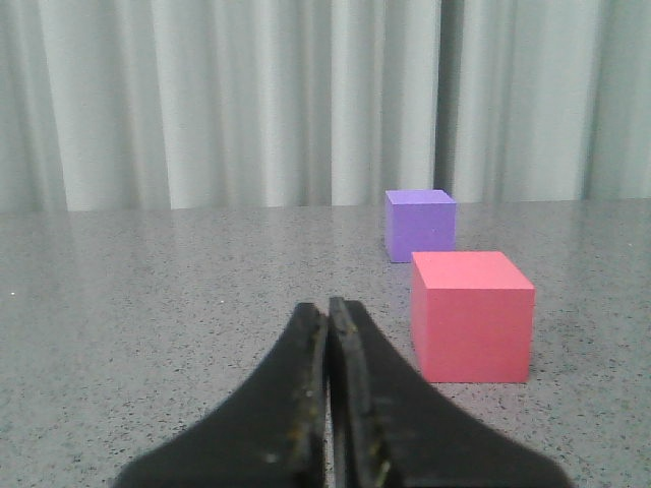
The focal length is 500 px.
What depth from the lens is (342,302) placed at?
0.395 ft

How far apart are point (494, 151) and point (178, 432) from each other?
0.615 meters

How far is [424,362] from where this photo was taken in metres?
0.299

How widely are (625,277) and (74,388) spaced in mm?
440

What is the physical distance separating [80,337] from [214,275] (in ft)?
0.438

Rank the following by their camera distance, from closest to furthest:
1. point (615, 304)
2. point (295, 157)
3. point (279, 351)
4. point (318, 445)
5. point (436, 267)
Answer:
point (318, 445) → point (279, 351) → point (436, 267) → point (615, 304) → point (295, 157)

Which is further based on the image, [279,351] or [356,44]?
[356,44]

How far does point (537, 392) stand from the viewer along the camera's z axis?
285mm

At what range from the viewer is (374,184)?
2.428 feet

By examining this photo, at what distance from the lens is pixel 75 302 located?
1.371 feet

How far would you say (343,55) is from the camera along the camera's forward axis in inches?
26.06

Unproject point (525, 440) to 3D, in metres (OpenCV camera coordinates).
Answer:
(0.098, 0.108, 0.248)

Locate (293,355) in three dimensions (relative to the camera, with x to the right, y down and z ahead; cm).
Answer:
(-0.6, 2.5, 9.2)

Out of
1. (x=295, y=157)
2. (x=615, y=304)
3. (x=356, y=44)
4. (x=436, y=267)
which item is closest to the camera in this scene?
(x=436, y=267)

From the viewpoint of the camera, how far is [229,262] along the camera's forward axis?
1.644 feet

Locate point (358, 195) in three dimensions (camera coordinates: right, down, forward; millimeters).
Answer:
(47, -38, 728)

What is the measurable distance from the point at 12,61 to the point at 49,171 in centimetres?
15.4

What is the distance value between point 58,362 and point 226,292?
0.138 m

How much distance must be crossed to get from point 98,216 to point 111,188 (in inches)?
2.22

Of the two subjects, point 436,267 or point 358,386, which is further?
point 436,267

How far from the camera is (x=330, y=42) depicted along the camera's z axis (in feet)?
2.230

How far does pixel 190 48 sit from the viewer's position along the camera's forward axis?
67.1cm

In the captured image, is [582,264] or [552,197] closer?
[582,264]
